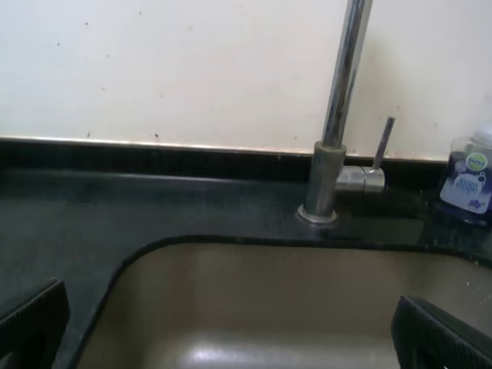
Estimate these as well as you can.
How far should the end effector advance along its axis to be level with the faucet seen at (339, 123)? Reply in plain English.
The fingertips would draw even with the faucet seen at (339, 123) after a forward move of 26.3 centimeters.
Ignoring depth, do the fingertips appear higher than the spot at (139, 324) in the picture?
Yes.
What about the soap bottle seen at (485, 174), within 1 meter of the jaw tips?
Yes
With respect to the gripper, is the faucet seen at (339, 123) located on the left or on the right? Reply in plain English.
The faucet seen at (339, 123) lies to the gripper's right.
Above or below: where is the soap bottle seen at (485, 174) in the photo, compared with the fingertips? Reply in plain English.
The soap bottle seen at (485, 174) appears above the fingertips in the photo.
